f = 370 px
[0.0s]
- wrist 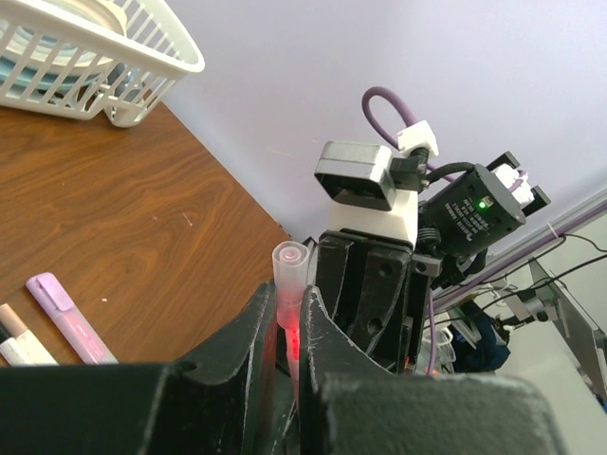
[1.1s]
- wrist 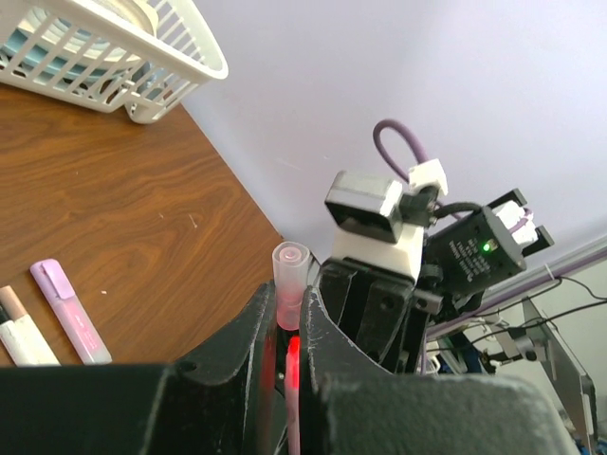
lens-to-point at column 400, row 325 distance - 211 mm
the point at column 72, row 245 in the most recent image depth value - 394 mm
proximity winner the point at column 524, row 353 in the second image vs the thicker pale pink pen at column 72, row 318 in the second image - The thicker pale pink pen at column 72, row 318 in the second image
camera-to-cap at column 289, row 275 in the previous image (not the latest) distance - 132 mm
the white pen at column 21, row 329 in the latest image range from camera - 307 mm
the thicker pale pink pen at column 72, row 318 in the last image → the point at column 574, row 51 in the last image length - 829 mm
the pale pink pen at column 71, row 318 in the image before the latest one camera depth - 343 mm
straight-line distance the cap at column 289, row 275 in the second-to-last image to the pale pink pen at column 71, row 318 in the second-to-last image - 309 mm
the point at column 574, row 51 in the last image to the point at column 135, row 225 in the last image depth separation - 143 mm
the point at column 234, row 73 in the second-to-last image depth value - 762 mm
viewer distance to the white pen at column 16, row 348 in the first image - 301 mm
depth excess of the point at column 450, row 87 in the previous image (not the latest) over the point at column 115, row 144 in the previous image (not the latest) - 132 mm
